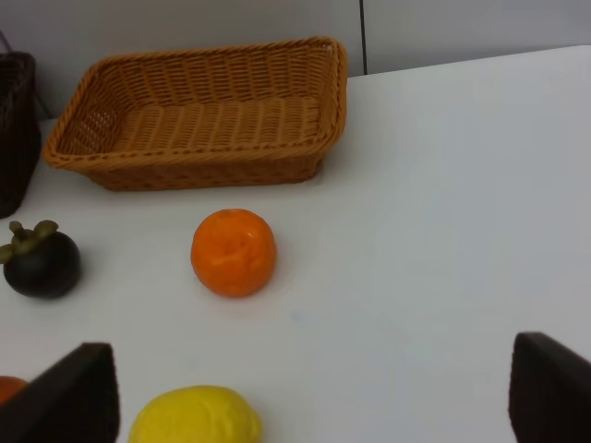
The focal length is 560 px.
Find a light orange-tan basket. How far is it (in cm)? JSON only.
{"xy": [233, 115], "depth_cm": 65.0}
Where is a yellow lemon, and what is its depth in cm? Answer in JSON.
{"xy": [198, 414], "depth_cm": 34.5}
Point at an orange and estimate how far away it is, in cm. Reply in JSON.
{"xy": [233, 249], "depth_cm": 44.5}
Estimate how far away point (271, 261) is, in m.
0.46
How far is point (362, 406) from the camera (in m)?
0.40
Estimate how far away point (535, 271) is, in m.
0.46
